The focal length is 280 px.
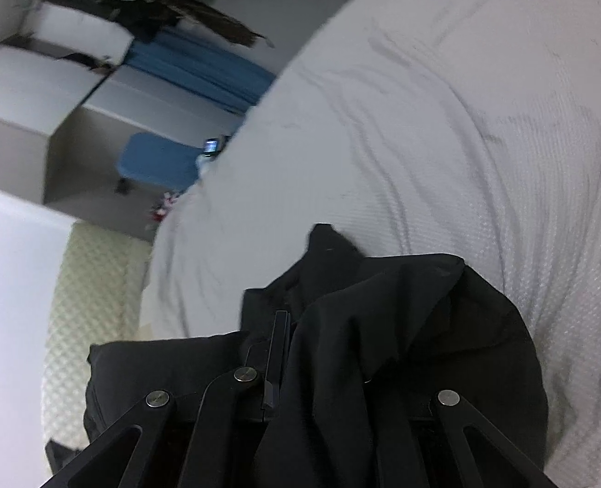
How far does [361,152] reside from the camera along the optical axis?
0.41 m

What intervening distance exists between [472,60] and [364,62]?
9.25 inches

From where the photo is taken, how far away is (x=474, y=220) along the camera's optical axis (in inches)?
9.70

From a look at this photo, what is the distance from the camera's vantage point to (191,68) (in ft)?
5.50

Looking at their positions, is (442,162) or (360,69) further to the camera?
(360,69)

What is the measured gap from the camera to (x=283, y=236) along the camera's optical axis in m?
0.51

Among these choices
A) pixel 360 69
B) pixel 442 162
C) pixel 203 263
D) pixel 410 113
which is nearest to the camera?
pixel 442 162

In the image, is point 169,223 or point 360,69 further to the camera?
point 169,223

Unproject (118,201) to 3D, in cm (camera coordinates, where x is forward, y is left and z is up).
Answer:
(140.8, 107.3, 25.2)

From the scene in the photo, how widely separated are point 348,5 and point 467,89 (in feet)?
1.86

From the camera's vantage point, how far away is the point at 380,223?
34.8cm

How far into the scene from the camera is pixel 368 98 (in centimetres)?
42.1

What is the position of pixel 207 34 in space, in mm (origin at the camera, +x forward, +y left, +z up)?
(1568, 670, 1536)

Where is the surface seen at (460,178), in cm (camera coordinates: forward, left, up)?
(26.5, -17.2, 7.1)

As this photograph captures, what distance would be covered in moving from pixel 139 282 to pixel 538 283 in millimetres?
1452

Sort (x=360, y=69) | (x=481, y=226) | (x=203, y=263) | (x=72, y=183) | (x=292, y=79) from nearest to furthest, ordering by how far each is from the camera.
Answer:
(x=481, y=226), (x=360, y=69), (x=292, y=79), (x=203, y=263), (x=72, y=183)

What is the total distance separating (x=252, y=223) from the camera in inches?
24.05

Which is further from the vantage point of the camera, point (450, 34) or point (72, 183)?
point (72, 183)

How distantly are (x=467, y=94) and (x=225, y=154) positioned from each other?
0.78 meters

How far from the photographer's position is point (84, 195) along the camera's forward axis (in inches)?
49.33

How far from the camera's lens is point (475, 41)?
26.9 cm

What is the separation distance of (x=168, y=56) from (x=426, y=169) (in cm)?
208.5

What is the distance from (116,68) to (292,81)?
1.60m
